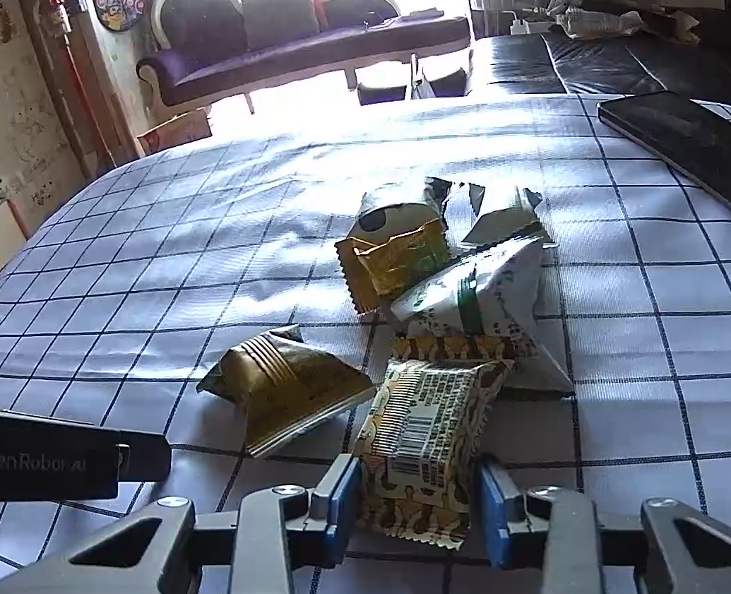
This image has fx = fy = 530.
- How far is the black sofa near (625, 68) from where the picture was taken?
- Depth: 46.8 in.
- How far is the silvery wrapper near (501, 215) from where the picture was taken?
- Depth: 8.5 in.
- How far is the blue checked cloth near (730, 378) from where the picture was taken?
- Depth: 6.2 in.
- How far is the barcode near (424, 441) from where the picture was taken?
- Depth: 4.9 in.
